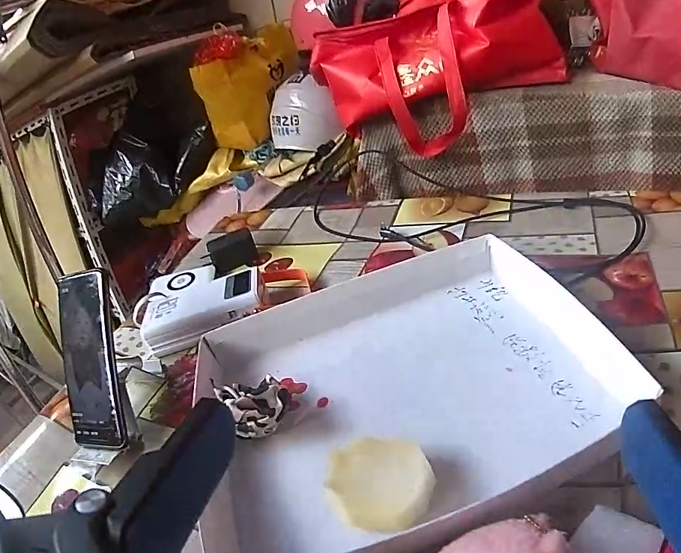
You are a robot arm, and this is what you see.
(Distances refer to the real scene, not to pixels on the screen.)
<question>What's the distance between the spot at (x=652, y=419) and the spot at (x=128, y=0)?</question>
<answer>It comes to 115.0 centimetres.</answer>
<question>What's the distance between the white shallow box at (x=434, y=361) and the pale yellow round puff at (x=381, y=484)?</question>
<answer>It comes to 13.5 centimetres.</answer>
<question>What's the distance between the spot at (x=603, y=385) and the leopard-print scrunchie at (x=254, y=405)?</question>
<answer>It comes to 26.8 centimetres.</answer>
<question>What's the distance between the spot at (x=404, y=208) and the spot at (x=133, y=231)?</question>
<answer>It comes to 87.5 centimetres.</answer>
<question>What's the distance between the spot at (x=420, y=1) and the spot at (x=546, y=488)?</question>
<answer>It comes to 69.2 centimetres.</answer>
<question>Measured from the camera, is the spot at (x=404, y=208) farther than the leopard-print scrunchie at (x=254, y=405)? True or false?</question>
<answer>True</answer>
